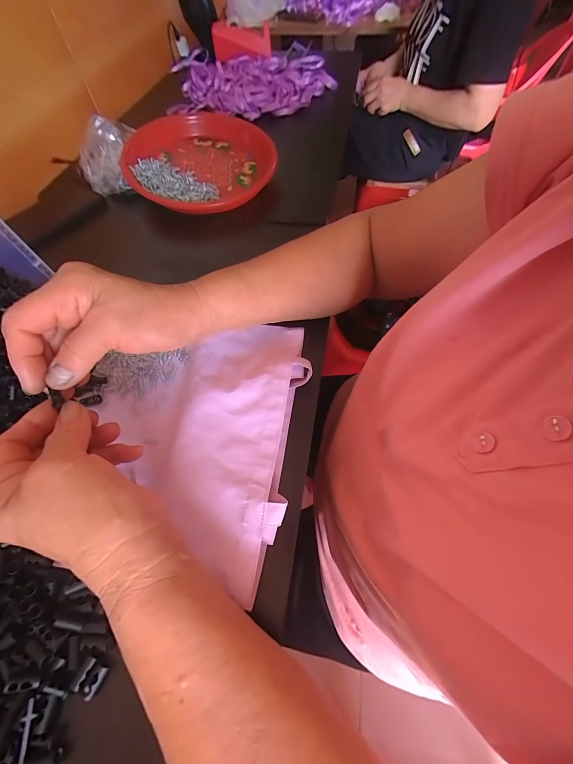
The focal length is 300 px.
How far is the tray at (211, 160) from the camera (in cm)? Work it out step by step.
Endpoints: (121, 170), (278, 157)
Real size ≈ 25.9 cm
Apparent size = √((278 - 121)² + (170 - 157)²) = 158 px
Distance = focal length · real size / apparent size = 300 · 25.9 / 158 = 49.2 cm
